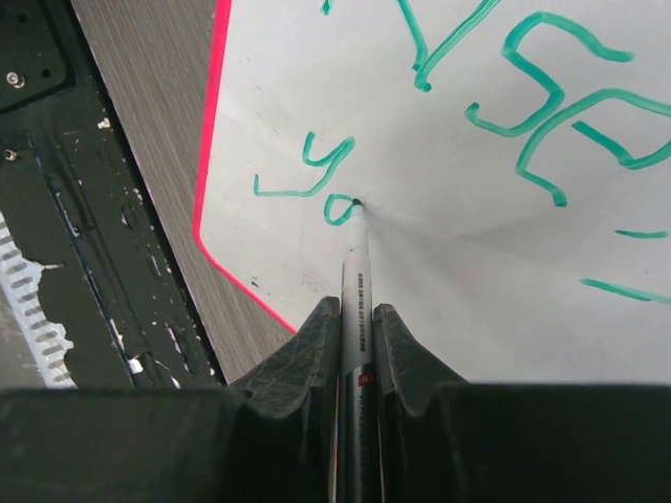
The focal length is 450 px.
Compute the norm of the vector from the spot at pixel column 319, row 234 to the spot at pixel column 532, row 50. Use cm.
12.8 cm.

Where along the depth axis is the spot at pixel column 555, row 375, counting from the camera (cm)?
18.1 cm.

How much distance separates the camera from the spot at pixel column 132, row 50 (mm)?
331 mm.

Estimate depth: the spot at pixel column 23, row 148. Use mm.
342 mm.

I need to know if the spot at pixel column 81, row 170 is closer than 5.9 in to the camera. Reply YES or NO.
NO.

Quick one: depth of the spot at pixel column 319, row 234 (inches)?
8.5 in.

